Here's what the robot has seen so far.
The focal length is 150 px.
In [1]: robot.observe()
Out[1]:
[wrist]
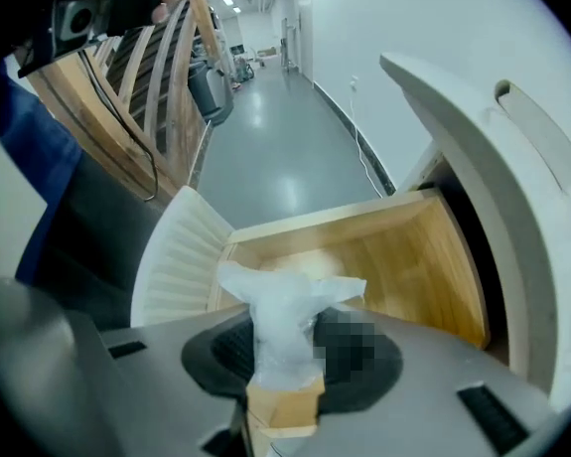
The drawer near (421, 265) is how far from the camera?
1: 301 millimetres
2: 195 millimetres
2: 195 millimetres
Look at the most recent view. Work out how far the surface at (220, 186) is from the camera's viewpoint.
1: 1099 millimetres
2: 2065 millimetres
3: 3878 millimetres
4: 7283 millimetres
1: 1099 millimetres
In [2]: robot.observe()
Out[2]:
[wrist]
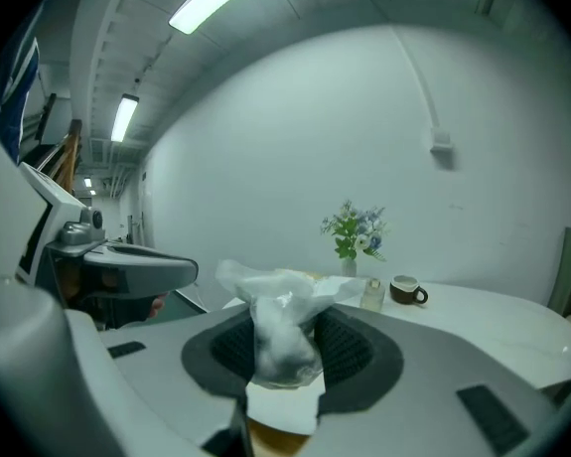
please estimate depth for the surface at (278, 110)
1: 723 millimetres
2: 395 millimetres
1: 723 millimetres
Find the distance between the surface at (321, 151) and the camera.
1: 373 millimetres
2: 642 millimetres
2: 642 millimetres
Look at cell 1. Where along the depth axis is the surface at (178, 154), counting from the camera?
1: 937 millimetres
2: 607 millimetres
1: 937 millimetres
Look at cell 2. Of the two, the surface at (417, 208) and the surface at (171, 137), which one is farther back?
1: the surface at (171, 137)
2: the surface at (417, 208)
1: the surface at (171, 137)
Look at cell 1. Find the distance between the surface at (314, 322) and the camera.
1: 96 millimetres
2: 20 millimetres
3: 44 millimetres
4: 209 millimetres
1: 96 millimetres
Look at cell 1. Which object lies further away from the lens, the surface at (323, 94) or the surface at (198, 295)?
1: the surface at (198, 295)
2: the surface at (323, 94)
2: the surface at (323, 94)
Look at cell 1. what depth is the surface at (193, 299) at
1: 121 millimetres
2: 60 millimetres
1: 121 millimetres
